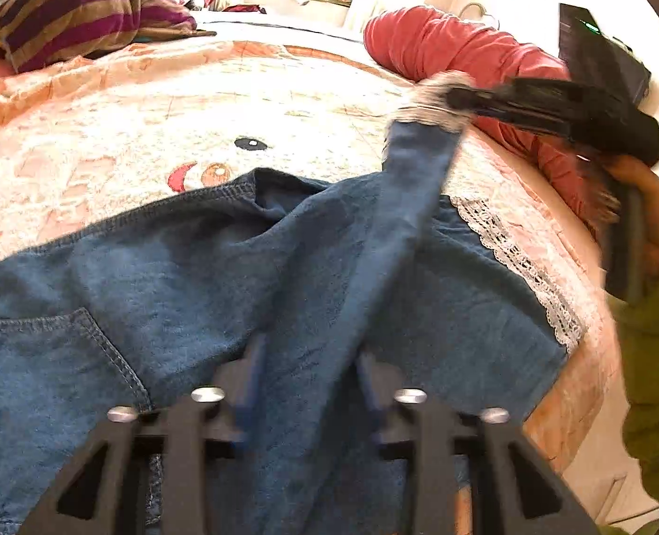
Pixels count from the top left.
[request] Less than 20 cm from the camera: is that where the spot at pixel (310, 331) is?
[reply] Yes
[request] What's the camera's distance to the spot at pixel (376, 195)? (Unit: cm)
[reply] 15.6 cm
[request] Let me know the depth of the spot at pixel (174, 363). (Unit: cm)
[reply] 9.6 cm
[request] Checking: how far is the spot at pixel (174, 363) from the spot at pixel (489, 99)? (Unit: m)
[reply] 0.250 m
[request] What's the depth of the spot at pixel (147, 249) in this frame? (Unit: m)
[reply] 0.127 m
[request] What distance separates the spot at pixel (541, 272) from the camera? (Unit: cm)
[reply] 23.7 cm
